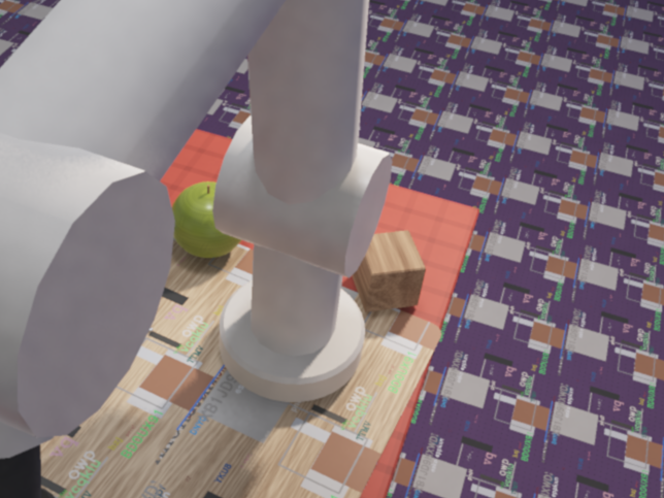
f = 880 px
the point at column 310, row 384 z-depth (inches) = 31.5
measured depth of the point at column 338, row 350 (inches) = 32.5
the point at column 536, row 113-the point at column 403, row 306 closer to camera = point at column 403, row 306
